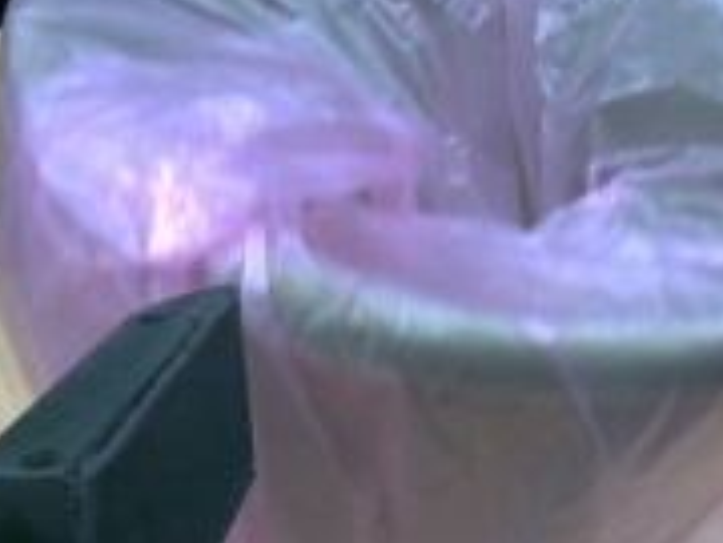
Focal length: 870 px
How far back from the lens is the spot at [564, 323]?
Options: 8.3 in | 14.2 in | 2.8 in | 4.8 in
4.8 in
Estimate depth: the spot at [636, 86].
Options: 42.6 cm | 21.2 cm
21.2 cm
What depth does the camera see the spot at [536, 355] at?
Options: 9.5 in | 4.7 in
4.7 in
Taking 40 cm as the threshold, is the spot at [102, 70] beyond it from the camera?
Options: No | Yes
No
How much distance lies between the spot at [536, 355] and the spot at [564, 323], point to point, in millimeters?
7 mm
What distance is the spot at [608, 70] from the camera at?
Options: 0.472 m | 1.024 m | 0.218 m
0.218 m
